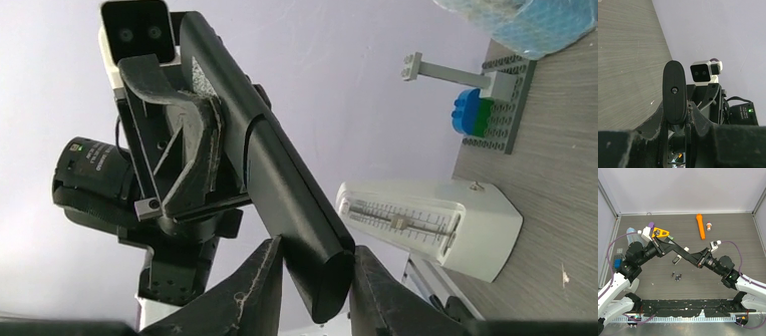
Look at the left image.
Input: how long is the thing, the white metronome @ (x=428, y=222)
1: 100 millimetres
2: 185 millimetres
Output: 2
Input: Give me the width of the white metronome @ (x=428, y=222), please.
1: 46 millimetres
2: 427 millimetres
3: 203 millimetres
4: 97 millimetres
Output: 4
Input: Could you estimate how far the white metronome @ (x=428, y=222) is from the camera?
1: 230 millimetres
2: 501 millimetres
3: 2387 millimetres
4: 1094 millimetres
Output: 2
